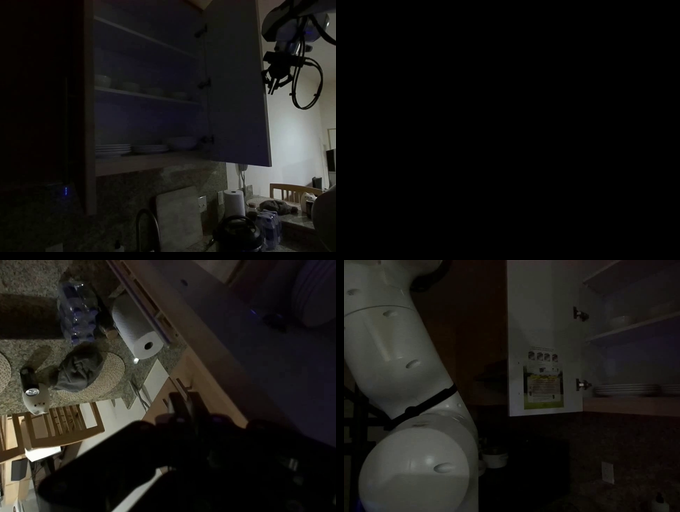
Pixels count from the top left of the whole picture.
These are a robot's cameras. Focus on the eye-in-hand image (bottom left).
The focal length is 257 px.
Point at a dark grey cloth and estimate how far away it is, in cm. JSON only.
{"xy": [77, 372], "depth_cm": 116.3}
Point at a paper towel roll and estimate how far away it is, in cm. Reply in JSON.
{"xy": [135, 324], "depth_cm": 107.7}
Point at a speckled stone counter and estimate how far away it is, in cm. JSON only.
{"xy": [24, 348], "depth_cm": 101.3}
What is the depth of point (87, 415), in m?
1.85
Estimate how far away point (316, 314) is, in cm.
54.7
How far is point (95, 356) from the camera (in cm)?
116.0
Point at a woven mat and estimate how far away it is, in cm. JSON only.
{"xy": [113, 370], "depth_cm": 135.6}
